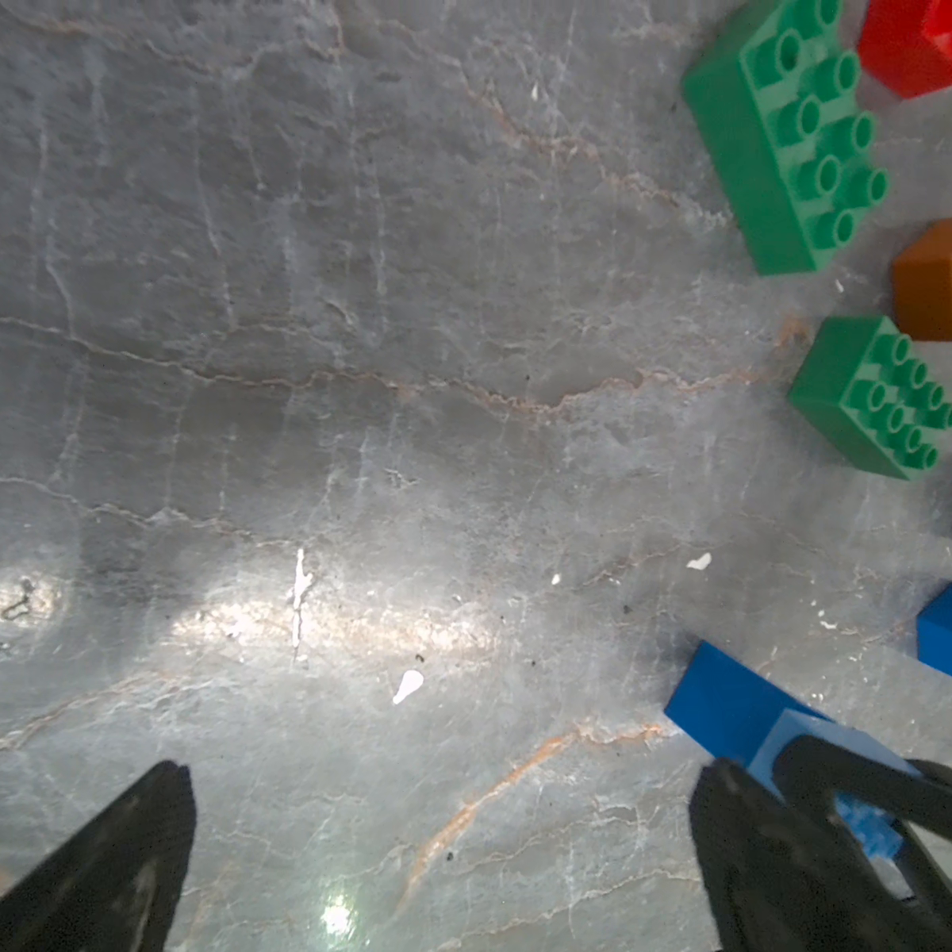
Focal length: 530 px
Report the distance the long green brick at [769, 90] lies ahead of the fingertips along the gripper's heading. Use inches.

About 4 inches, forward only.

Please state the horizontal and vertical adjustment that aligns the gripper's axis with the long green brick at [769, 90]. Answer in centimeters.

Shift 8 centimeters to the right and 11 centimeters up.

